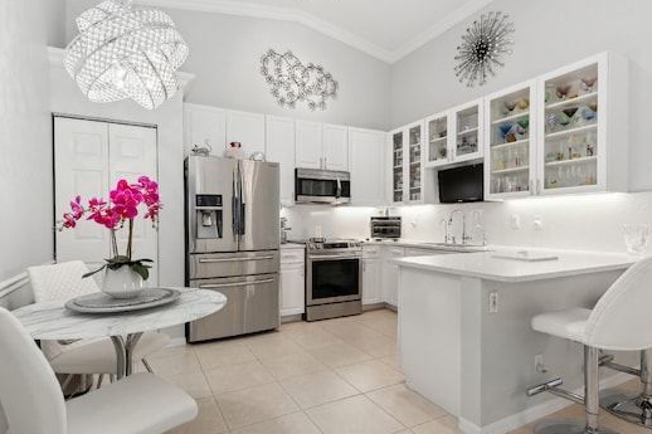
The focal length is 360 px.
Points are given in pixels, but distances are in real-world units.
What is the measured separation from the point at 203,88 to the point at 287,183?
1536mm

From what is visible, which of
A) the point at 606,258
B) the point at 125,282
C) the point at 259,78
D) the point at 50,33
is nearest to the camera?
the point at 125,282

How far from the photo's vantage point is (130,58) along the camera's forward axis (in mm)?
2069

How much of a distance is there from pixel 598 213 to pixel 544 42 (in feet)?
6.01

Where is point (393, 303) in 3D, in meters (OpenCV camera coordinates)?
(0.91, 1.18, 4.86)

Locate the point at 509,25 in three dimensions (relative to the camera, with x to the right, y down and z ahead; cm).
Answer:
(204, -212, 412)

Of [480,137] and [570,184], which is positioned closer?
[570,184]

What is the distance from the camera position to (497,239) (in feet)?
13.5

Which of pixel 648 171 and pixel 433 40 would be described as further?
pixel 433 40

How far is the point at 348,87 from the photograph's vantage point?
5.59m

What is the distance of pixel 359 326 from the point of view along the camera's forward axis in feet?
13.9

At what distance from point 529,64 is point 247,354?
13.6ft

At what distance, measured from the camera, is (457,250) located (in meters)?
4.03

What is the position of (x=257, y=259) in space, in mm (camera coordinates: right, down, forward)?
(-757, 478, 3975)

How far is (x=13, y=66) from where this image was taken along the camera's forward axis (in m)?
2.28

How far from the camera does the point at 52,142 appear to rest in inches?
125

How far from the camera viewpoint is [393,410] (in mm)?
2309

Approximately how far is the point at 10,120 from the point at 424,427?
311 cm

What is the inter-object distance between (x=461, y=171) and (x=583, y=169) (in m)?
1.33

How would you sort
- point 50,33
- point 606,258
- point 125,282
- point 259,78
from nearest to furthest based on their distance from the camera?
point 125,282 < point 606,258 < point 50,33 < point 259,78

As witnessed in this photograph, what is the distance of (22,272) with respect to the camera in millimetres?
2338

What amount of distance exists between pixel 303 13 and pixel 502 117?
118 inches

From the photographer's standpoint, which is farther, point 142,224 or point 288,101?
point 288,101
